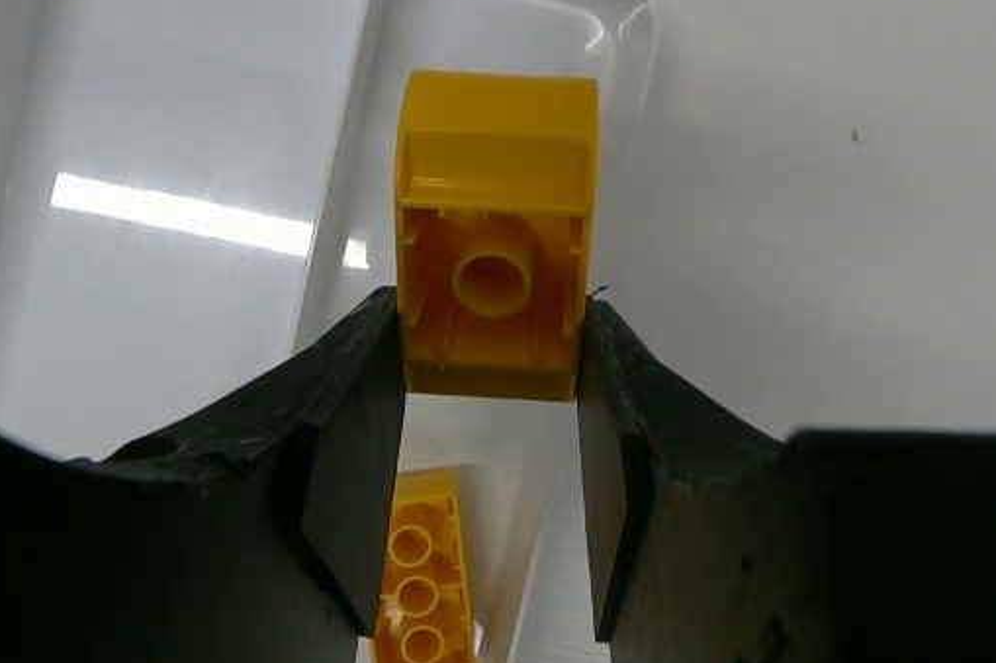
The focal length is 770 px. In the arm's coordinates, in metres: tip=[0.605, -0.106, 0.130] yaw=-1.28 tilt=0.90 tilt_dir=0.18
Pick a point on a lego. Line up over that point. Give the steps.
Lego: pixel (494, 149)
Going straight down, the gripper lands at: (491, 311)
Gap right in the picture ≈ -0.002 m
Gap up in the picture ≈ 0.028 m
Picture right, in the arm's axes = (cos(yaw), sin(yaw)) = (cos(-1.28), sin(-1.28)) = (0.287, -0.958)
Picture up, in the arm's axes = (-sin(yaw), cos(yaw)) = (0.958, 0.287)
Move = gap right · picture right + gap up · picture up = -0.002 · (0.287, -0.958) + 0.028 · (0.958, 0.287) = (0.026, 0.010) m
Target = tip + move = (0.605, -0.106) + (0.026, 0.010) = (0.631, -0.096) m
Length of the move = √(0.026² + 0.010²) = 0.028 m
Lined up to begin with (within 0.02 m)? 0.028 ≥ 0.02, so no
